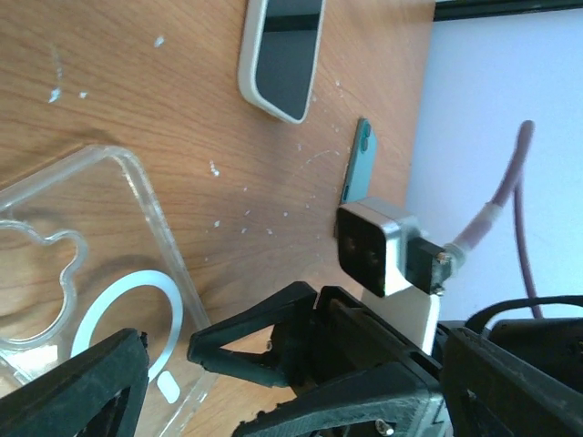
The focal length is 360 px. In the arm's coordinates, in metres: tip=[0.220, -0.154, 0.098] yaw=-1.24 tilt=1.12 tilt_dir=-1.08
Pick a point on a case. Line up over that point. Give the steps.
Case: pixel (92, 264)
Going straight down, the gripper lands at: (76, 281)
Offset right in the picture: about 0.008 m
Offset up in the picture: about 0.004 m
Picture right, in the arm's axes = (cos(yaw), sin(yaw)) = (cos(-1.24), sin(-1.24)) = (0.325, -0.946)
Picture up, in the arm's axes = (-sin(yaw), cos(yaw)) = (0.946, 0.325)
Move = offset right * picture right + offset up * picture up = 0.008 * (0.325, -0.946) + 0.004 * (0.946, 0.325) = (0.006, -0.006) m
Target = tip + move = (0.220, -0.154) + (0.006, -0.006) = (0.226, -0.160) m
Distance to move = sqrt(0.006^2 + (-0.006)^2) = 0.008 m
Already lined up (within 0.02 m)? 0.008 < 0.02, so yes
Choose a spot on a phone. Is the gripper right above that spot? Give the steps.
Phone: pixel (278, 59)
Going straight down, the gripper lands at: (76, 281)
Offset right in the picture: about 0.136 m
Offset up in the picture: about 0.093 m
Picture right, in the arm's axes = (cos(yaw), sin(yaw)) = (cos(-1.24), sin(-1.24)) = (0.325, -0.946)
Picture up, in the arm's axes = (-sin(yaw), cos(yaw)) = (0.946, 0.325)
Move = offset right * picture right + offset up * picture up = 0.136 * (0.325, -0.946) + 0.093 * (0.946, 0.325) = (0.132, -0.098) m
Target = tip + move = (0.220, -0.154) + (0.132, -0.098) = (0.352, -0.252) m
Distance to move = sqrt(0.132^2 + (-0.098)^2) = 0.164 m
Lined up (within 0.02 m)? 0.164 >= 0.02, so no
